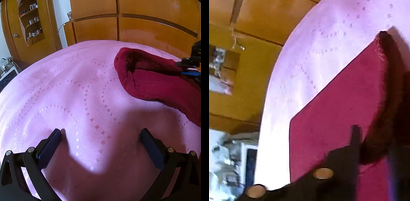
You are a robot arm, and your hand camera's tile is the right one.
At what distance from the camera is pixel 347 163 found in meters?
0.090

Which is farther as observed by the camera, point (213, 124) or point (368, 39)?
point (213, 124)

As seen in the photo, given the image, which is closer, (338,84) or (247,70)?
(338,84)

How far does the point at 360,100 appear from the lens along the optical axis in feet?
0.548

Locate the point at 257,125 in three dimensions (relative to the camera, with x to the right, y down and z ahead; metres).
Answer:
(-0.553, 0.257, 2.248)

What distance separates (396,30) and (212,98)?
2212 mm

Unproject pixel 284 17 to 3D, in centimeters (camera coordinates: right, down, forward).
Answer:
(-7.3, -21.3, 55.3)

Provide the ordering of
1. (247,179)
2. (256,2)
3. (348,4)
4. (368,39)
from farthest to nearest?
(247,179), (256,2), (348,4), (368,39)

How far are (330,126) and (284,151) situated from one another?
0.155m

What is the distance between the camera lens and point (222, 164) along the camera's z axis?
1939mm

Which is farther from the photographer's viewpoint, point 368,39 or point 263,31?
point 263,31

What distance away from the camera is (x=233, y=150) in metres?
1.831

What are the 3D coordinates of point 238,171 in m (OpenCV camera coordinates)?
(-0.655, 0.622, 1.804)

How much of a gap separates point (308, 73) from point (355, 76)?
0.404 ft

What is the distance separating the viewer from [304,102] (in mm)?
289

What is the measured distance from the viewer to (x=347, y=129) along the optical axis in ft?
0.581

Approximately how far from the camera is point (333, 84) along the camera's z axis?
0.213m

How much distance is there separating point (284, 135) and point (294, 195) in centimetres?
27.9

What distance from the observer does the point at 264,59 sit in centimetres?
219.2

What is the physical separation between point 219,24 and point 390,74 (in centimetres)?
70.2

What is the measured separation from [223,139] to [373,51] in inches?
86.05

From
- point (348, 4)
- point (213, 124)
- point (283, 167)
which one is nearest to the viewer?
point (348, 4)

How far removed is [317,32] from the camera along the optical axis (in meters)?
0.287
